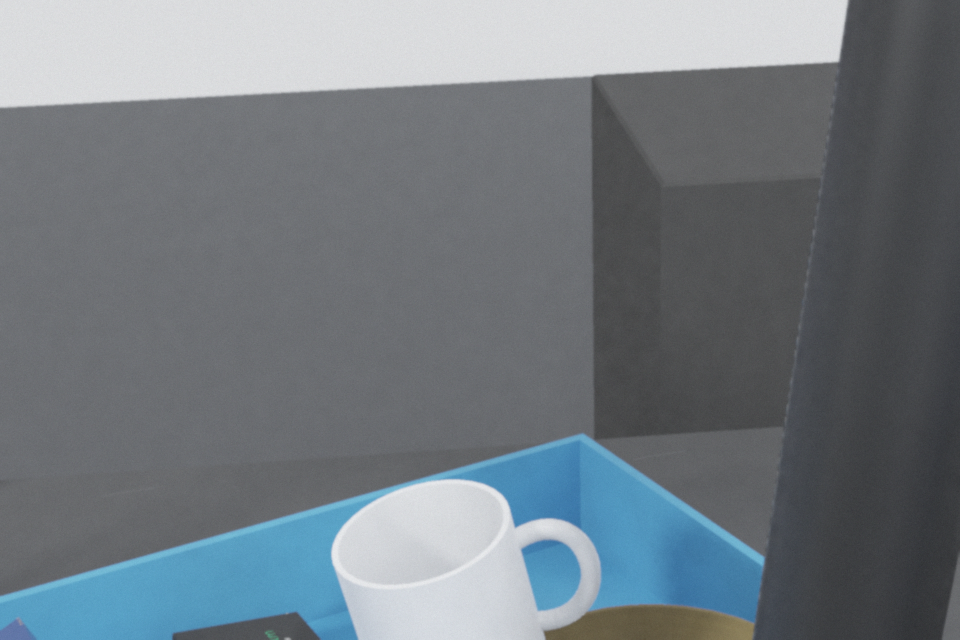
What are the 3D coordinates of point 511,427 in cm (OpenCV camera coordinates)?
(5.4, 18.3, 283.7)

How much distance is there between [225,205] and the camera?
4046 mm

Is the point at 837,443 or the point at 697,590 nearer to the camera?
the point at 837,443

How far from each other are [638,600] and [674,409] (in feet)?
2.52

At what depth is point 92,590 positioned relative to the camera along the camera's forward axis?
3.079 feet

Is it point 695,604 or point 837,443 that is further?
point 695,604

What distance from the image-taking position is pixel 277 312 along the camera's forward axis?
3372mm

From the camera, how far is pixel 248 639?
0.94m

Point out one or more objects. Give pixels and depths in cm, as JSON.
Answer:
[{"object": "mug", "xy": [438, 546], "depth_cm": 87.5}]

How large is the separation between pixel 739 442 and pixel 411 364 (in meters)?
1.90

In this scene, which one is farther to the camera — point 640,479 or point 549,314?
point 549,314

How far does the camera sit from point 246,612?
0.99 m

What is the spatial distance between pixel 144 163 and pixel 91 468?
5.932 ft

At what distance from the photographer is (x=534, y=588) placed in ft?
3.43

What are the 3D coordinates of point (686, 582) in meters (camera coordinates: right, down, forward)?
(0.124, 0.157, 0.998)

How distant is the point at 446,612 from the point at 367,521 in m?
0.08

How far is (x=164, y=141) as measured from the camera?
460.6cm

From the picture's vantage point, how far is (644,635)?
0.92 meters
